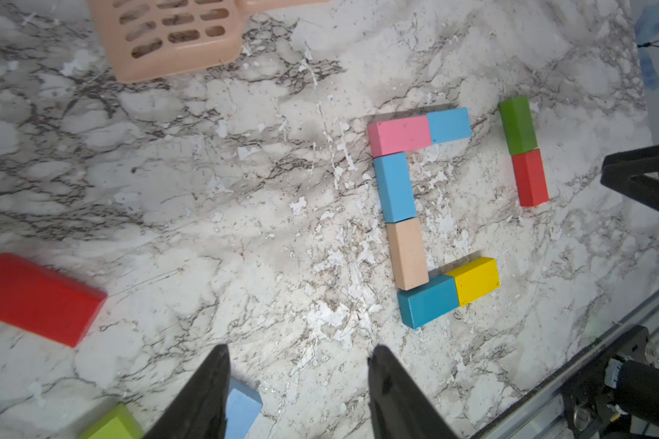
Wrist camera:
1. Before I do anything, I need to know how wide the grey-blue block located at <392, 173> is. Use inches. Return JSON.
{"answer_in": 1.3}
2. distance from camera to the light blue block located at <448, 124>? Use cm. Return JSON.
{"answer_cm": 27.6}
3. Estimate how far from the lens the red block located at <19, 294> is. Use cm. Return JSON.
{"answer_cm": 15.7}
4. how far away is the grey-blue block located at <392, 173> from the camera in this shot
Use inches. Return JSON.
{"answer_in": 9.9}
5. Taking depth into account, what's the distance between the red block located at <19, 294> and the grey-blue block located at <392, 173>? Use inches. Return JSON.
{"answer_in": 10.9}
